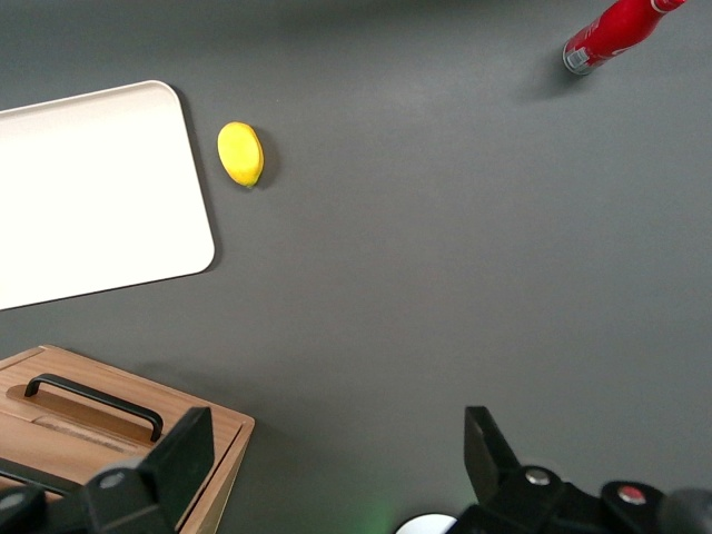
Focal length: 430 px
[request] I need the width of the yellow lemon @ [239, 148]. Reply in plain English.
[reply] Maybe 5.6 cm.
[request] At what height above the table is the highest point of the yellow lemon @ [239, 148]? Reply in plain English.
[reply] Its top is 4.1 cm up.
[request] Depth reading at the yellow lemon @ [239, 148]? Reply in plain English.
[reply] It's 56.3 cm away.
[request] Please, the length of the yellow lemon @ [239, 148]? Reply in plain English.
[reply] Around 8.3 cm, longest side.
